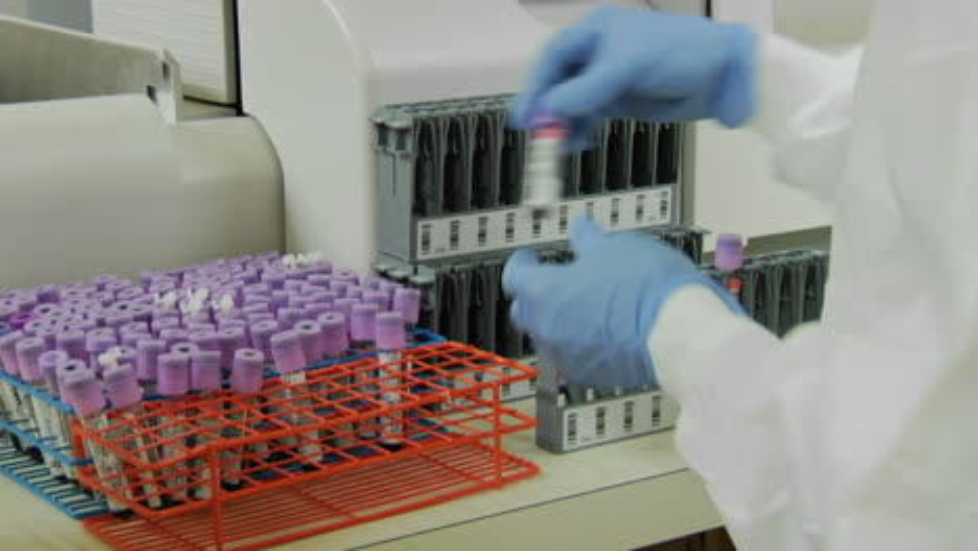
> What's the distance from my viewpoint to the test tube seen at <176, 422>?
1.25 m
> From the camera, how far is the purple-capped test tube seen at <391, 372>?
1.35 m
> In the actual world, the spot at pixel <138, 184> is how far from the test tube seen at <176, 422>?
0.25 m
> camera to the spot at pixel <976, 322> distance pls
0.96 m
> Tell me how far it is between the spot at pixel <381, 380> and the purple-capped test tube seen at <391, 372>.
0.01 m
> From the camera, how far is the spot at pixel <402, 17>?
1.48 m
